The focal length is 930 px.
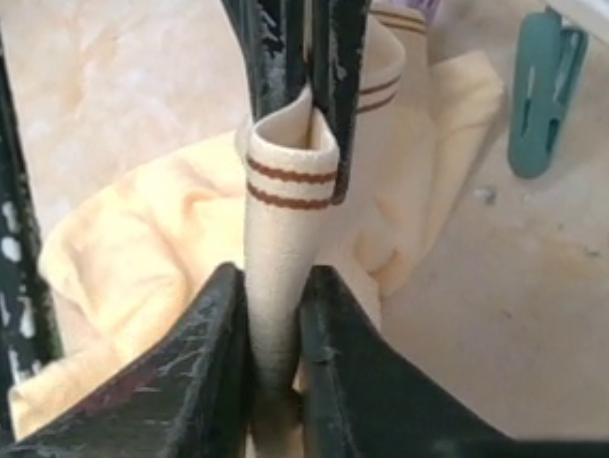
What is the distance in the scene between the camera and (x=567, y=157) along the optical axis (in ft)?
1.125

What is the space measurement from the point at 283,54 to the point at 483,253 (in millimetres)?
202

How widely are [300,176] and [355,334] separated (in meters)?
0.022

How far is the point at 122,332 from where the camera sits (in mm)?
323

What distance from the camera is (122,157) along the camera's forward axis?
378mm

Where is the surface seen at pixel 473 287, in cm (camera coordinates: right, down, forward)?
(5.9, 2.0, 32.4)

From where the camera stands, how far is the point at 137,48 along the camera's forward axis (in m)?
0.407

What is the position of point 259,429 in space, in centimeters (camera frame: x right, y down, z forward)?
(-0.6, 2.8, 13.2)

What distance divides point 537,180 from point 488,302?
0.052 m

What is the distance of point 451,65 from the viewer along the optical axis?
368mm

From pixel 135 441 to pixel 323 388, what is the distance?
0.90 inches

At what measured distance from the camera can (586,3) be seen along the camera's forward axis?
296 mm

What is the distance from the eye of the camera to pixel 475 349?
0.312 meters

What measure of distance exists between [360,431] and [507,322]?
24.1 centimetres

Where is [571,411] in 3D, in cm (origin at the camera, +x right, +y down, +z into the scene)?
(8.5, 5.7, 29.7)

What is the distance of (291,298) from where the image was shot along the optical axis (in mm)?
127

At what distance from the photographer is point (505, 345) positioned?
0.311 metres
